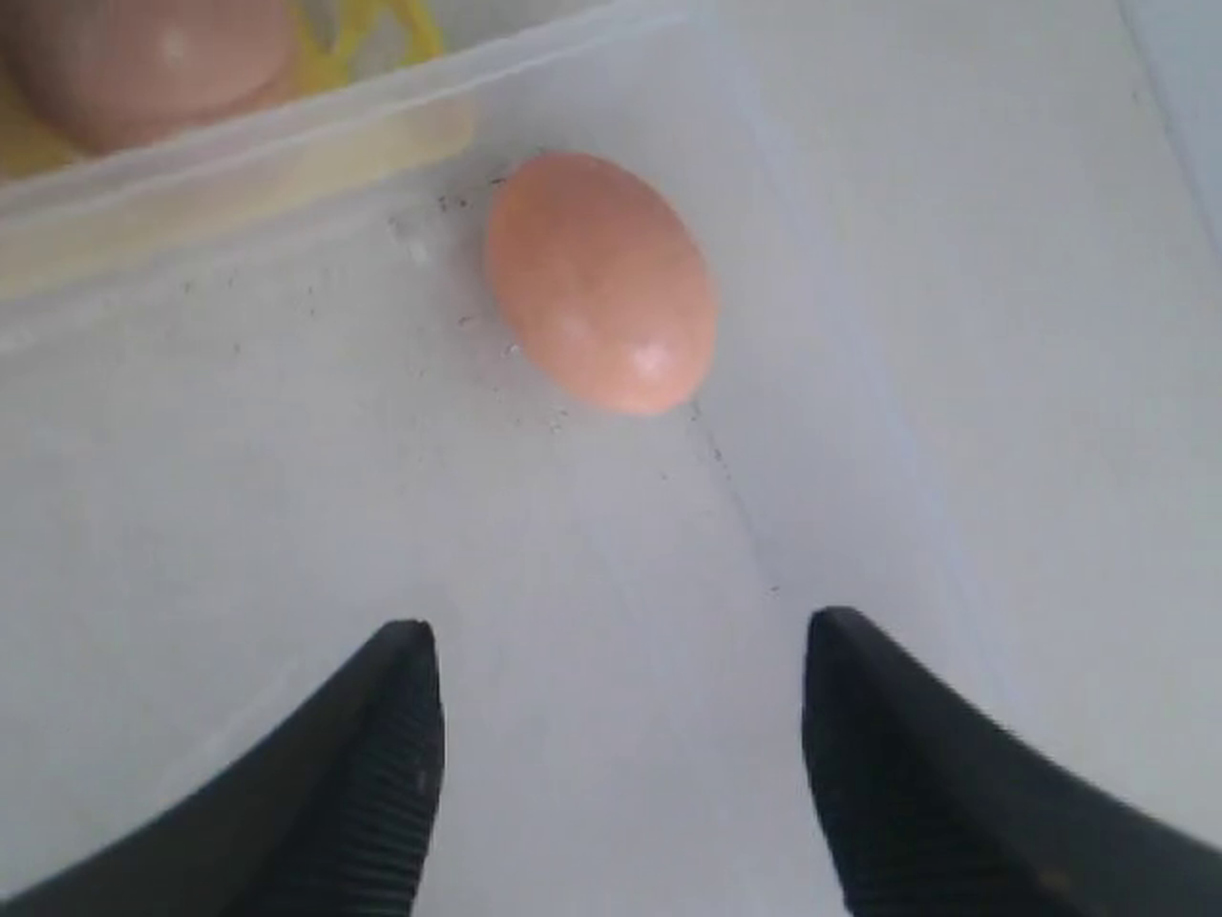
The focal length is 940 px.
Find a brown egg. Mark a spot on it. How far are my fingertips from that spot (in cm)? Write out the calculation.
Where the fingertips would meet: pixel (620, 685), depth ≈ 12.0 cm
Brown egg: pixel (600, 281), depth ≈ 17.4 cm
Ahead = object depth − fingertip depth = 17.4 − 12.0 = 5.4 cm
Right of the fingertips ≈ -0.3 cm
Down from the fingertips ≈ -6.0 cm
Distance = √(ahead² + right² + down²) = √(5.4² + (-0.3)² + (-6.0)²) = 8.1 cm
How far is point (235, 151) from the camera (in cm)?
13.7
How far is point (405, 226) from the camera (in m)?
0.207
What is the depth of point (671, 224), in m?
0.183
